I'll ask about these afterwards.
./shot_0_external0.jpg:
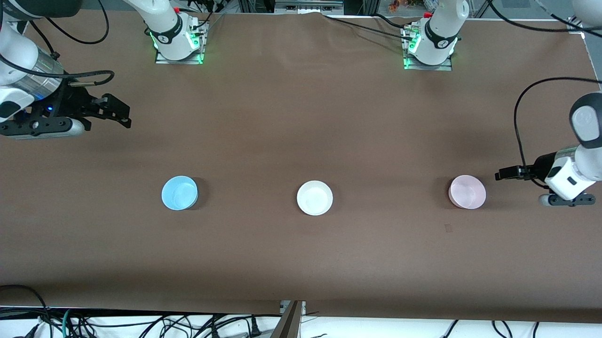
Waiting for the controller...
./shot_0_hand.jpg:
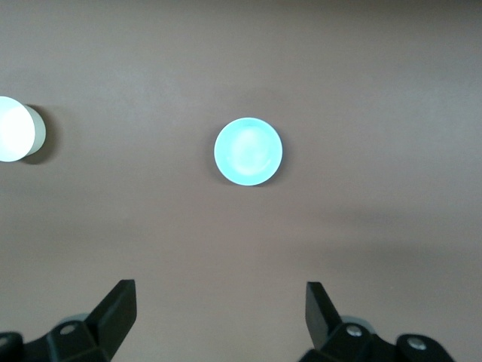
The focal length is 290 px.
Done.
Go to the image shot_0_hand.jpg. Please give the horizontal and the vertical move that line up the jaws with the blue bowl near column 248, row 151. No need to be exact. 1 inch right, then 3 inches up
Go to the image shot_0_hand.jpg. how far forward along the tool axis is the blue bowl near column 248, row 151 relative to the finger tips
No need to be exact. 16 inches
